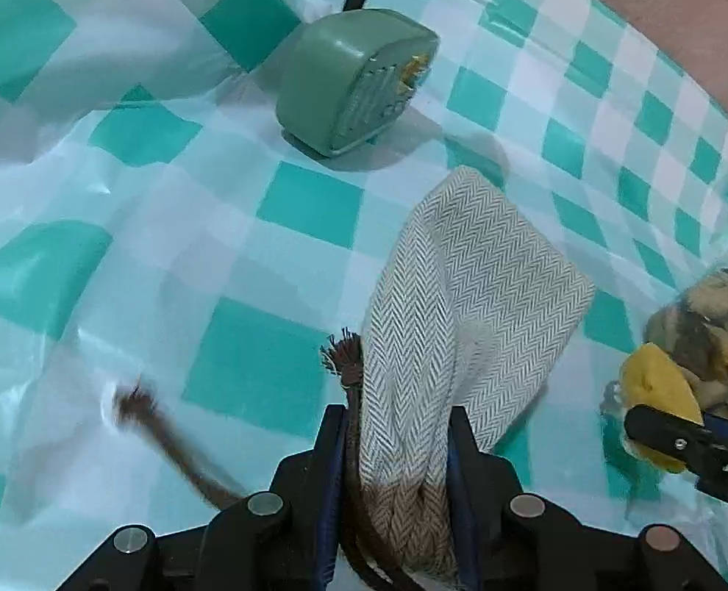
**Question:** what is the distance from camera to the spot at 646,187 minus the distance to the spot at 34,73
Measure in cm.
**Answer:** 29.8 cm.

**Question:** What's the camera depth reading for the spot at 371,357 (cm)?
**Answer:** 11.5 cm.

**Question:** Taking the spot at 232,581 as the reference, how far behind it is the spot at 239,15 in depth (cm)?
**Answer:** 19.2 cm.

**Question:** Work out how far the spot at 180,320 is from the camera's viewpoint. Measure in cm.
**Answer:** 18.4 cm.

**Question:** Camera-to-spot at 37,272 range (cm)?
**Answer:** 15.7 cm.

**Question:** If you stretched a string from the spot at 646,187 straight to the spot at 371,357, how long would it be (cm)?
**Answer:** 51.4 cm.

